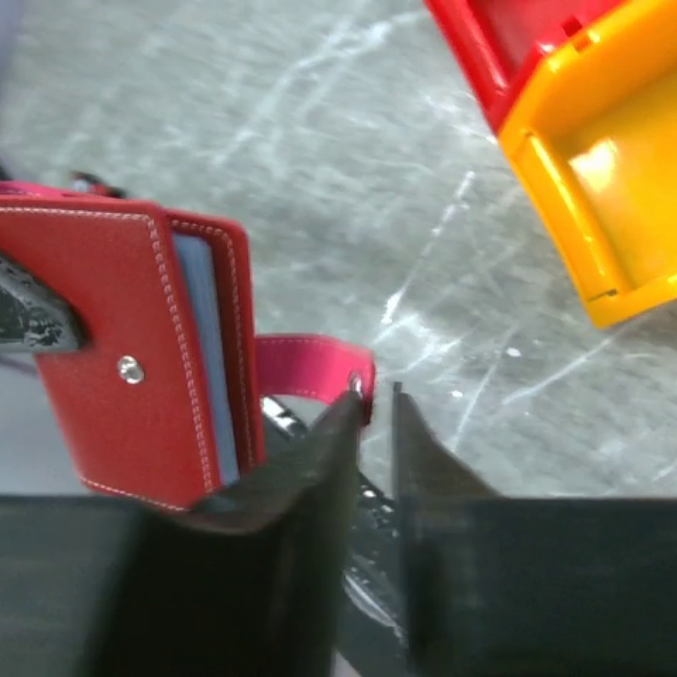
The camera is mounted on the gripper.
<question>To get the card holder located at (133, 395) out of the picture by the longest sideways route, do I slide it right or left?</question>
<answer>right</answer>
<question>Moving the yellow bin located at (669, 141) which way, left or right, would make it more off-centre in the picture?</question>
<answer>right</answer>
